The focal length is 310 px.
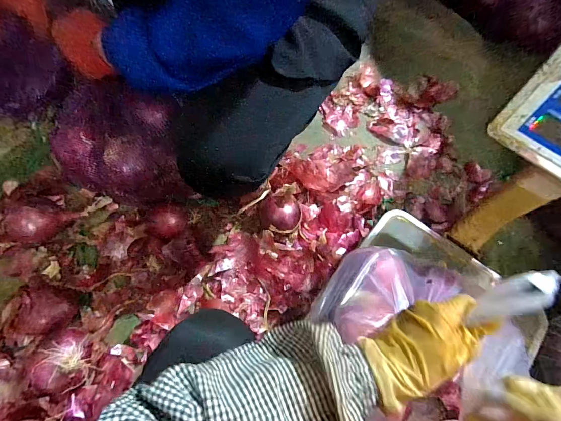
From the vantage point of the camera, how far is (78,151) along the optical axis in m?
0.498

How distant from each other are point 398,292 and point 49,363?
1.723ft

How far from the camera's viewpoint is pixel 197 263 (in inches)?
23.93

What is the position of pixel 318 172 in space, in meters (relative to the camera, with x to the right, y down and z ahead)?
(0.083, -0.081, 0.665)

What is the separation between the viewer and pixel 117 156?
467 millimetres

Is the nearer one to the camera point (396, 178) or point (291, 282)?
point (291, 282)

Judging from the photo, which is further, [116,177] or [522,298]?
[116,177]

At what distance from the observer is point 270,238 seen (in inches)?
23.09

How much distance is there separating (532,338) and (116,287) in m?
0.725

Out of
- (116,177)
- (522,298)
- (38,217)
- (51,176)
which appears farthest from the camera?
(51,176)

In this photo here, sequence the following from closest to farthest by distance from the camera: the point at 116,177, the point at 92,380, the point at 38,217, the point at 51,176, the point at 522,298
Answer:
the point at 522,298, the point at 116,177, the point at 92,380, the point at 38,217, the point at 51,176

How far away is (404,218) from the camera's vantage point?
553 mm

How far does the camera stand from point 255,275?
0.597 metres

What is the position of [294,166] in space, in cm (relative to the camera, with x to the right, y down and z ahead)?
(3.0, -9.7, 67.4)

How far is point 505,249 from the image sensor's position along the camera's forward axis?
61.7 centimetres

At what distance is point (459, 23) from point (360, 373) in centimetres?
92.4

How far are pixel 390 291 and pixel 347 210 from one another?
0.973 feet

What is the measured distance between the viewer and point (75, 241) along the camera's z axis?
631 mm

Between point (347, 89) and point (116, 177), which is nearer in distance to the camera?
point (116, 177)

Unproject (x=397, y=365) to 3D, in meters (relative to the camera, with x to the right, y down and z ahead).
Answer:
(0.097, 0.130, 0.256)

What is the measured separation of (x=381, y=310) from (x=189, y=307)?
0.382m

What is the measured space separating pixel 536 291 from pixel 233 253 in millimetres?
469

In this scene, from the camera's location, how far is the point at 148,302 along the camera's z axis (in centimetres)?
58.2
